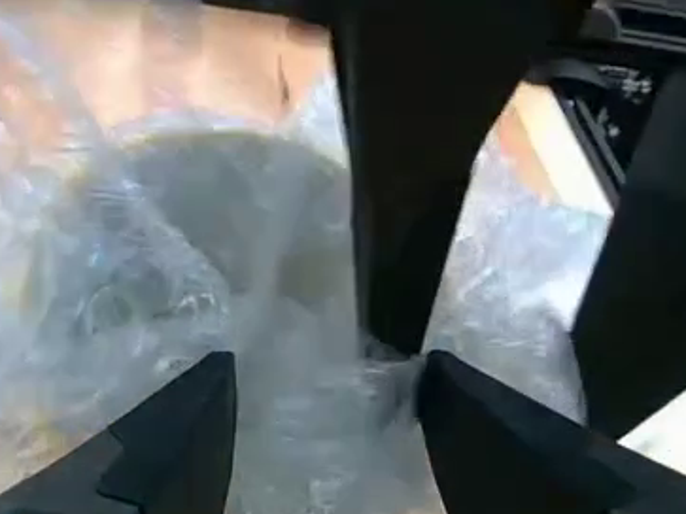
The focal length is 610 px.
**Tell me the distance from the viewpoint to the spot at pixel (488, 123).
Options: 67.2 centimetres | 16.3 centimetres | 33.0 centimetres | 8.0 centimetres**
8.0 centimetres

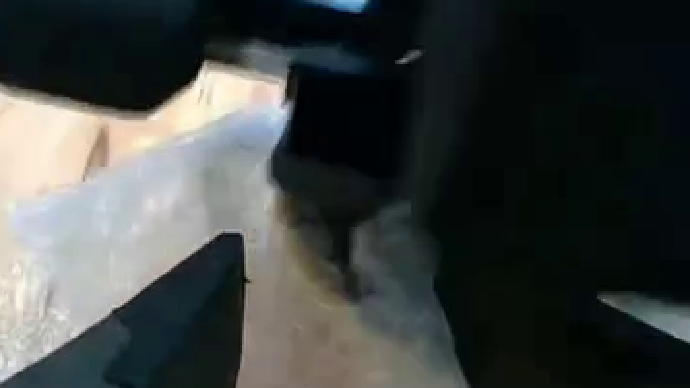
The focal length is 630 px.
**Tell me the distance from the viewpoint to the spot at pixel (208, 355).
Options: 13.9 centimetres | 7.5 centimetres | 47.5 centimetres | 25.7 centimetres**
7.5 centimetres

